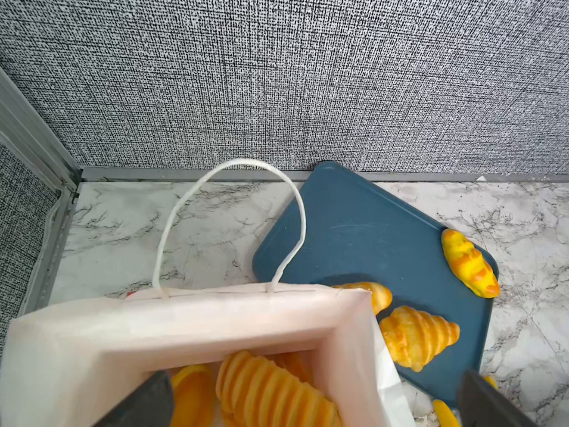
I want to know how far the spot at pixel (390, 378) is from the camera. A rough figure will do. 18cm.
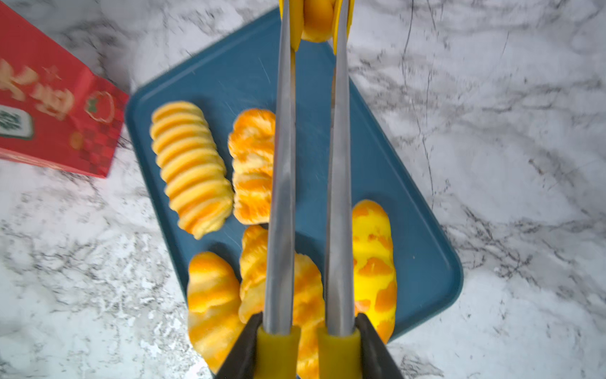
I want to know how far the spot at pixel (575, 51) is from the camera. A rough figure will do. 26cm.
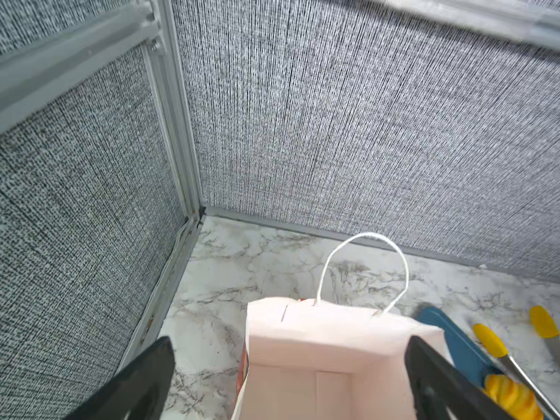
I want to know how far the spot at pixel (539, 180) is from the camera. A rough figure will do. 47cm.
